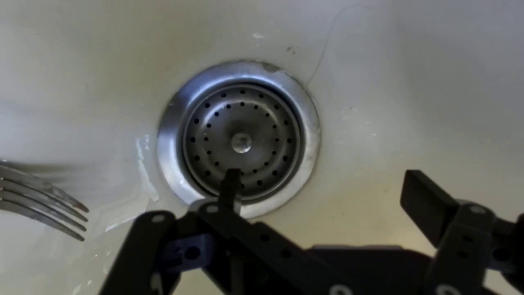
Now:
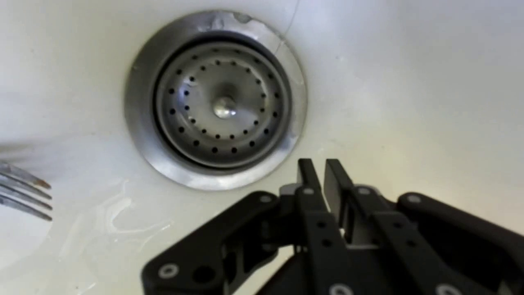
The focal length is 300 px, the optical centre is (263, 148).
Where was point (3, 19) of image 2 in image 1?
[65, 57]
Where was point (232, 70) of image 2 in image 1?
[253, 112]
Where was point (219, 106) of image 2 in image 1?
[236, 141]
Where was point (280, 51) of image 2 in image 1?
[300, 99]
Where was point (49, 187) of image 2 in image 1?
[87, 210]
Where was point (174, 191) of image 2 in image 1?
hidden
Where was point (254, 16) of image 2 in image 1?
[281, 67]
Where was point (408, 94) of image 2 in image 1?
[412, 144]
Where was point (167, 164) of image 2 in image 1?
[184, 189]
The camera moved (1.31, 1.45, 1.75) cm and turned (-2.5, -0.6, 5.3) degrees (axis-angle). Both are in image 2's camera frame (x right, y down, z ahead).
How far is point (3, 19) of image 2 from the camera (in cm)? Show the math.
In image 1: (65, 57)
Lens distortion: small
With the camera's turn undone = (65, 57) rotated by (2.5, 0.6, -5.3) degrees = (59, 62)
Disparity in x = 59 - 3 = 56 px
Pixels from centre = 59 - 263 = -204 px
Depth = (focal length * move right - pixels from centre * move ahead) / disparity = (300 * 1.31 - (-204) * 1.75) / 56 = (393 - (-357)) / 56 = 750 / 56 = 13.4 cm
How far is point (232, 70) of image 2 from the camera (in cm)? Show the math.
In image 1: (253, 112)
Lens distortion: small
With the camera's turn undone = (253, 112) rotated by (2.5, 0.6, -5.3) degrees = (252, 100)
Disparity in y = 100 - 70 = 30 px
Pixels from centre = 100 - 148 = -48 px
Depth = (focal length * move down - pixels from centre * move ahead) / disparity = (300 * 1.45 - (-48) * 1.75) / 30 = (435 - (-84)) / 30 = 519 / 30 = 17.3 cm
